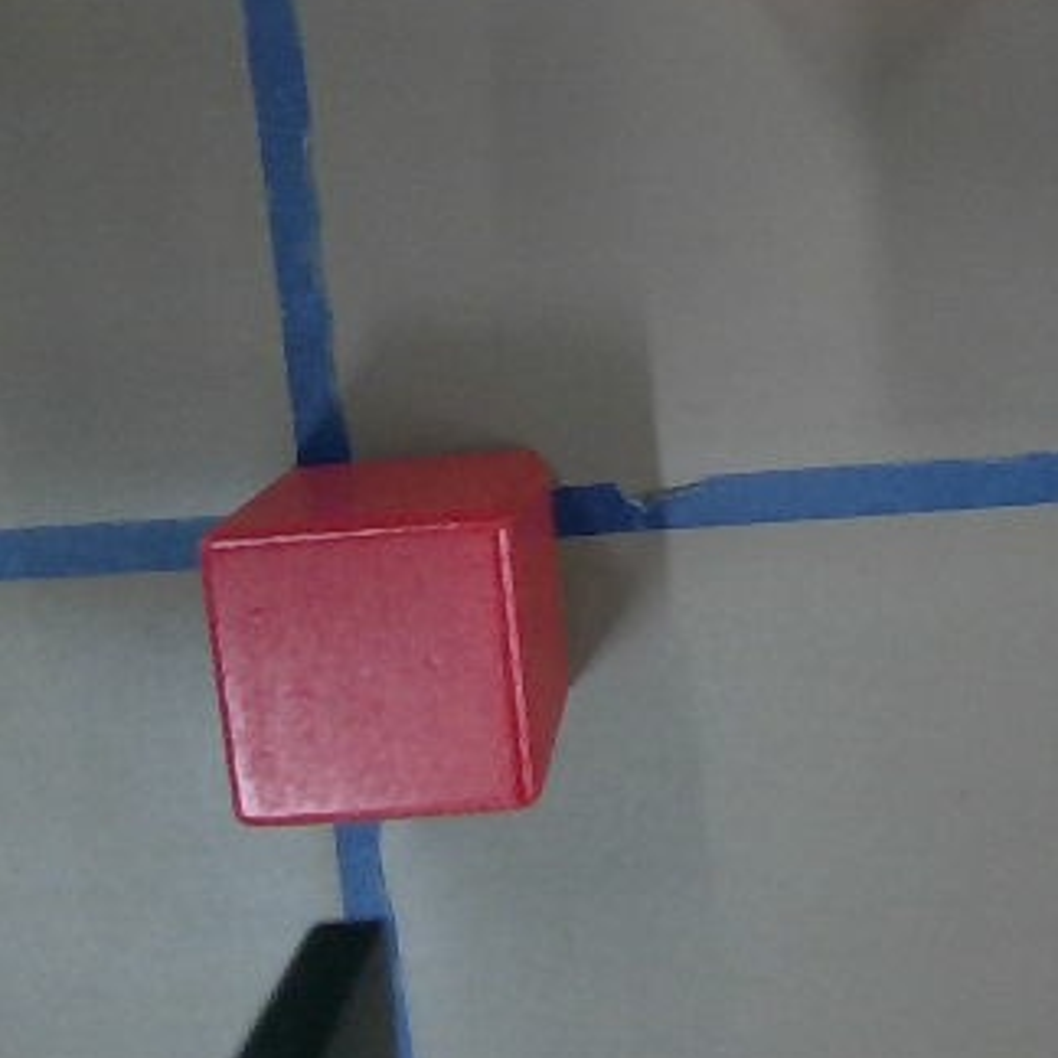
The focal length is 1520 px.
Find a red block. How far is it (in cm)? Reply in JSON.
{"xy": [386, 609], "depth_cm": 23.7}
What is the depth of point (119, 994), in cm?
30.1
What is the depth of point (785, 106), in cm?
27.1
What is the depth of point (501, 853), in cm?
29.6
